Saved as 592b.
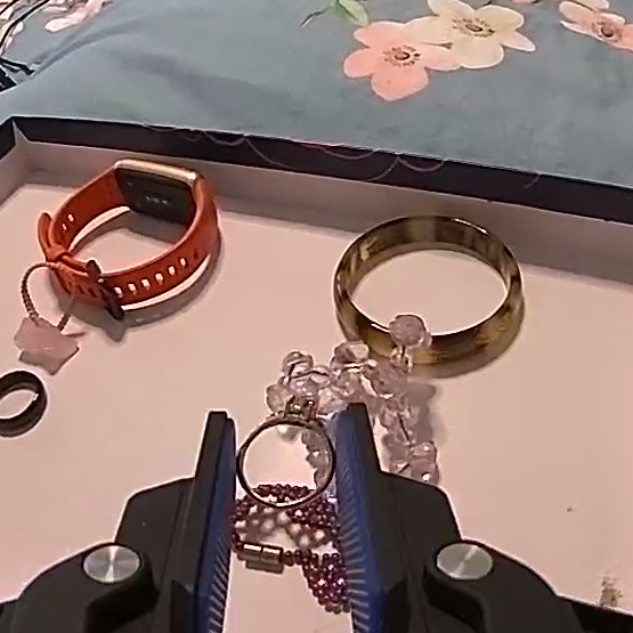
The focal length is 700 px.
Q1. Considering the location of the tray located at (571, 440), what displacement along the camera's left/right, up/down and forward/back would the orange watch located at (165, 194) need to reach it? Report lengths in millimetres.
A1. right 126 mm, then down 76 mm, then back 86 mm

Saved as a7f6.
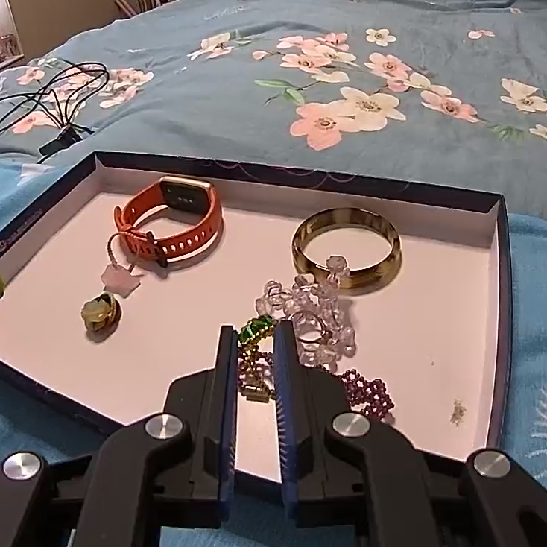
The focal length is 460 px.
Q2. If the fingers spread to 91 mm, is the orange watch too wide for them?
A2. no

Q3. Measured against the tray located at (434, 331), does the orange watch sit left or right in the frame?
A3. left

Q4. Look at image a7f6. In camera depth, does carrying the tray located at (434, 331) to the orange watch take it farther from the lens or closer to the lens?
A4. farther

